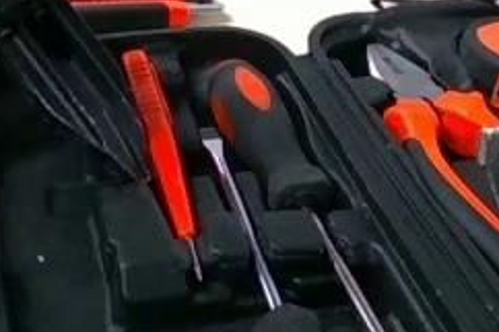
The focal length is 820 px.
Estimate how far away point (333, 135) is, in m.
0.296
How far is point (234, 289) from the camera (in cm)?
24.9
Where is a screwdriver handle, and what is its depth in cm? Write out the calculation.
Position in the image: (252, 118)
Edges: (239, 156), (292, 124)
Size in pixels = √((292 - 239)² + (156 - 124)²) = 62 px
True size ≈ 2.3 cm
Depth = focal length · true size / size in pixels = 820 · 2.3 / 62 = 30.4 cm
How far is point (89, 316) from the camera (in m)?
0.245
